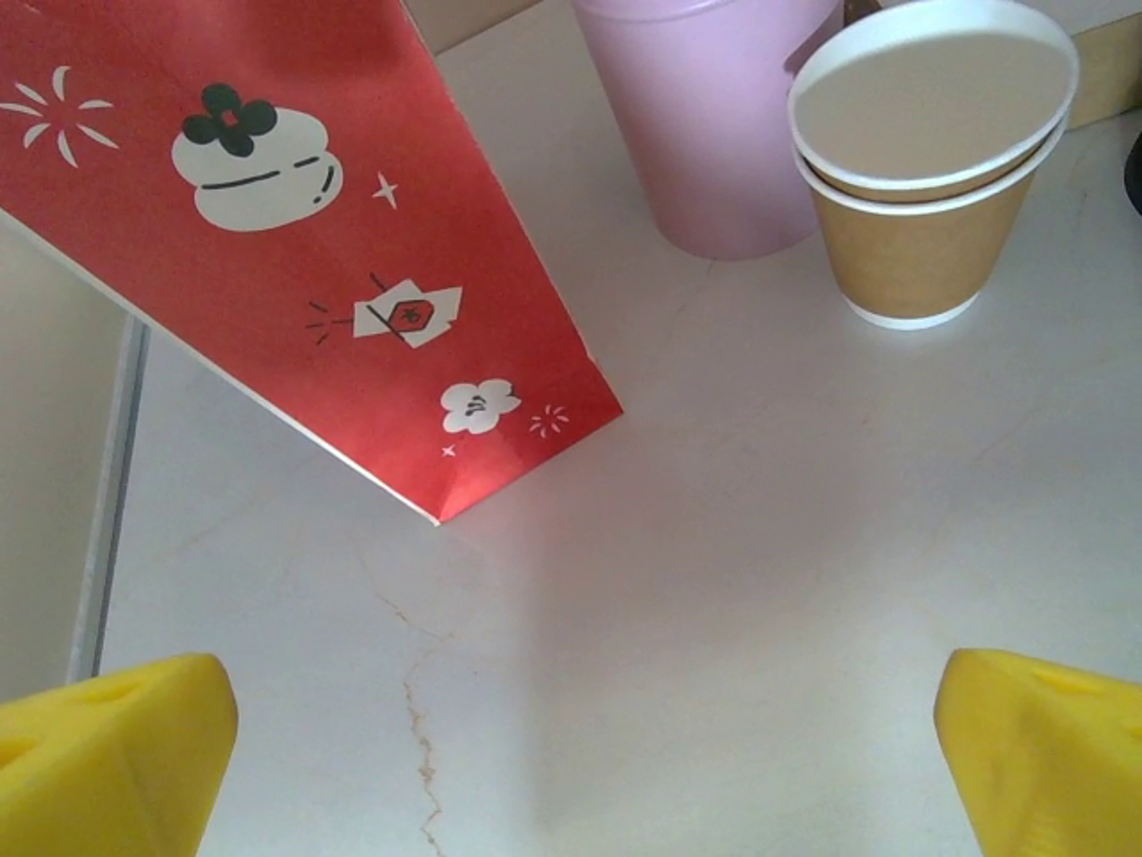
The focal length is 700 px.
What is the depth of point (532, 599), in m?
0.32
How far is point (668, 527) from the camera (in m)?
0.31
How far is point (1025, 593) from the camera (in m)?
0.25
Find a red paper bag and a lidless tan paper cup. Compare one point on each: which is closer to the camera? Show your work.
Red paper bag: pixel (263, 170), depth ≈ 18.3 cm
Lidless tan paper cup: pixel (914, 263), depth ≈ 26.1 cm
Depths: 18.3 < 26.1
Closer: red paper bag
